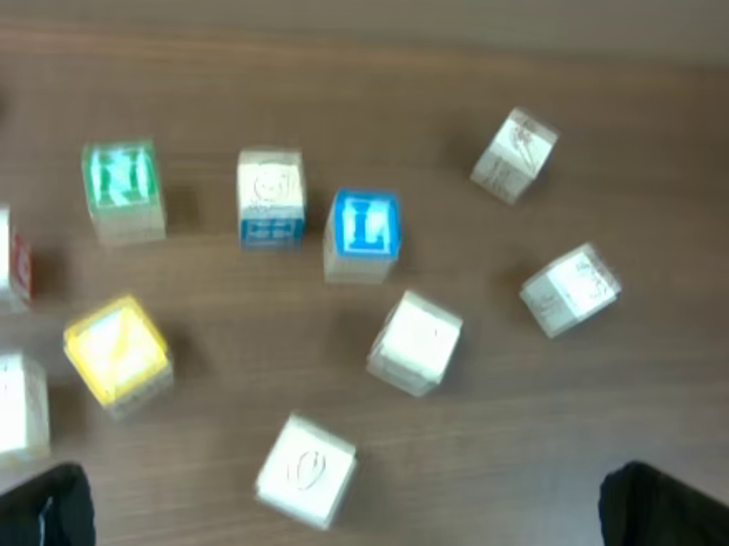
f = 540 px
Which one's closer to the fingers, the yellow cube seen at column 113, row 341 or the pale cube seen at column 309, row 467?
Answer:
the pale cube
Give the depth of the top block seen at column 273, row 196 relative to the camera.
Answer:
around 252 mm
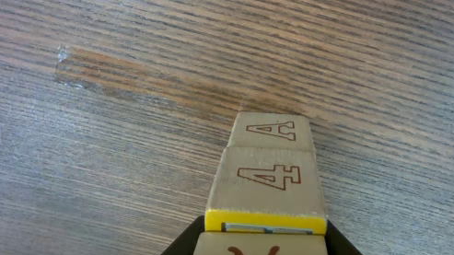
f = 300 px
Give the depth of the top block relative to the camera.
Answer:
around 110 mm
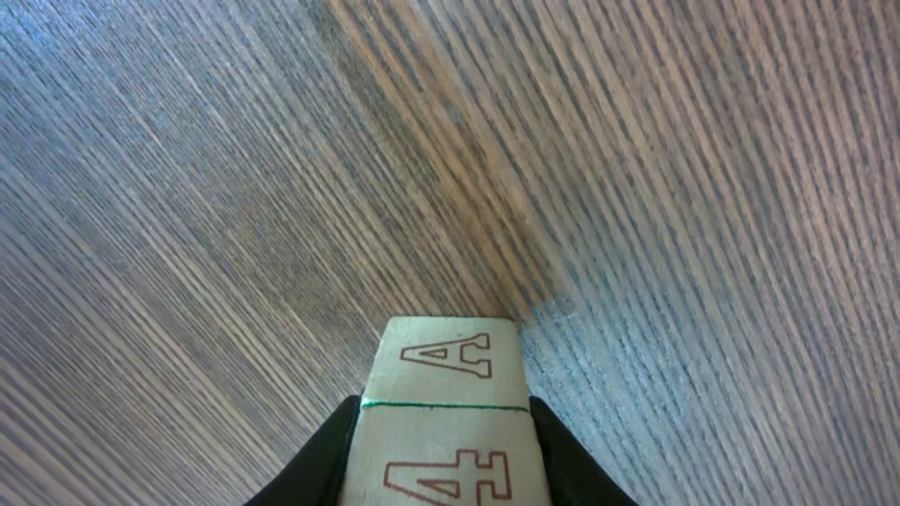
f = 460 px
Give the depth of the top block relative to the camera.
Answer:
around 92 mm
